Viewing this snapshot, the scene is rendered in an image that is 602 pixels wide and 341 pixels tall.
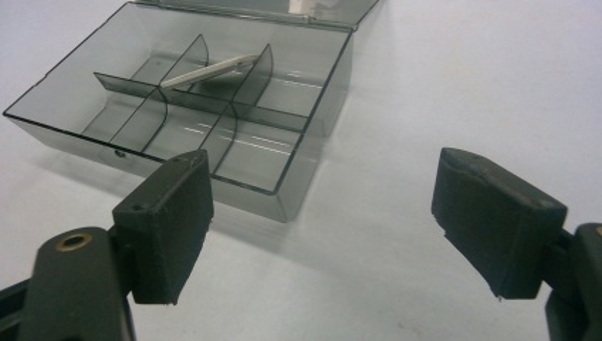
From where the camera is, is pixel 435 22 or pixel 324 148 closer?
pixel 324 148

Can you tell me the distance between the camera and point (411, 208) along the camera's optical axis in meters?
0.171

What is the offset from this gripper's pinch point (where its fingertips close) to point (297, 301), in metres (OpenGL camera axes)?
(-0.010, -0.058, -0.039)

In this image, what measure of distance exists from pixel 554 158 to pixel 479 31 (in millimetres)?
120

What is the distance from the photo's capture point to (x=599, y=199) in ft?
0.534

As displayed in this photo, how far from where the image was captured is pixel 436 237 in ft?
0.529

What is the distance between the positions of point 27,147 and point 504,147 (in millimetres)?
330

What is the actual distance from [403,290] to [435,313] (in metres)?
0.016

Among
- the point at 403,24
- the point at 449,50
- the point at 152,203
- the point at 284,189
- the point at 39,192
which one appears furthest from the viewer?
the point at 403,24

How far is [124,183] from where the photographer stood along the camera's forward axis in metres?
0.200

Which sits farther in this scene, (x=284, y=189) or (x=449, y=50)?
(x=449, y=50)

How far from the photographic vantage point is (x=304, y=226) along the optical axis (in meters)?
0.172

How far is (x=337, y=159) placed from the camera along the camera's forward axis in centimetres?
19.2

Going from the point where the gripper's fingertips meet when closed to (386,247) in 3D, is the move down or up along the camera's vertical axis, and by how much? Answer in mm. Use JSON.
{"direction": "down", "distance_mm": 34}

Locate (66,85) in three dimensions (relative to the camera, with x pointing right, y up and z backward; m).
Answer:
(-0.160, 0.058, -0.209)

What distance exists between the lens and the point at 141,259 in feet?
0.222

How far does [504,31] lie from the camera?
23.9 centimetres

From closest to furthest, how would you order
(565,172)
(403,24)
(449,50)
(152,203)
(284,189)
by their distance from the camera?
(152,203)
(284,189)
(565,172)
(449,50)
(403,24)

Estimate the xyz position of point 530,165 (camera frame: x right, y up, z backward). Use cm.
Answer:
(13.3, 0.3, -17.7)

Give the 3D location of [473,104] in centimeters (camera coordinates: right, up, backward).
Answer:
(11.5, 4.4, -20.4)

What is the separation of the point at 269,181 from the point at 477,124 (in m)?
0.137

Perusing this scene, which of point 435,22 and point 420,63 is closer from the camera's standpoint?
point 420,63

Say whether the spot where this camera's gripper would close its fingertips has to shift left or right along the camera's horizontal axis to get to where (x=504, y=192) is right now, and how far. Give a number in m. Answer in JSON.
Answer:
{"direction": "right", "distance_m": 0.040}

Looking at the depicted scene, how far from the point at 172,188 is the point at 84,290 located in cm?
2.8

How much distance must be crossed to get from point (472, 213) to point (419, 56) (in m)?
0.185

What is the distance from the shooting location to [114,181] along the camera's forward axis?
0.202 m

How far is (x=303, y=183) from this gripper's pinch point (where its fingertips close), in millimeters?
60
